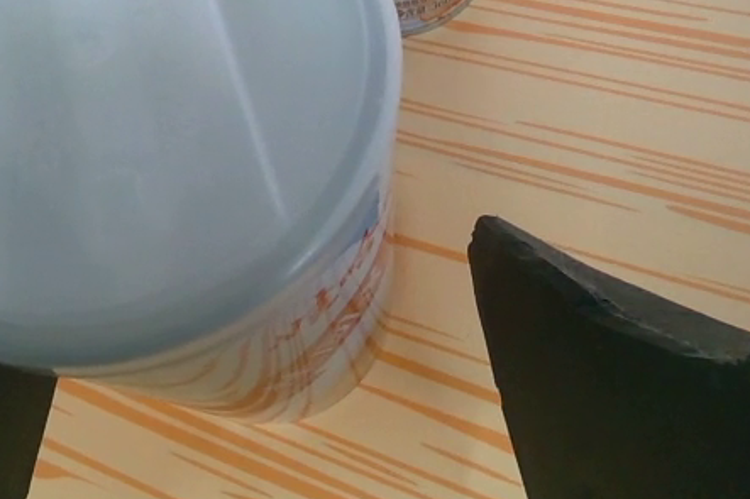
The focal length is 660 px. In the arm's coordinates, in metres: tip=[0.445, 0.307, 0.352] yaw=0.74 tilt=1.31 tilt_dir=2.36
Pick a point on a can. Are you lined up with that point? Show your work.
Can: pixel (197, 193)
Where the gripper would land if it went straight down: (274, 230)
Gap right in the picture ≈ 0.007 m, after correcting for the viewing angle (in raw pixels, the point is left of the landing spot)
Gap up in the picture ≈ -0.022 m, after correcting for the viewing angle (in raw pixels, the point is above the landing spot)
Picture right, in the arm's axes = (cos(yaw), sin(yaw)) = (cos(0.74), sin(0.74)) = (0.738, 0.674)
Picture up, in the arm's axes = (-sin(yaw), cos(yaw)) = (-0.674, 0.738)
Move = gap right × picture right + gap up × picture up = 0.007 × (0.738, 0.674) + (-0.022) × (-0.674, 0.738) = (0.020, -0.012) m
Goal = tip + move = (0.445, 0.307) + (0.020, -0.012) = (0.465, 0.295) m
Length of the move = √(0.020² + (-0.012)²) = 0.023 m
Lined up (within 0.02 m)? 0.023 ≥ 0.02, so no
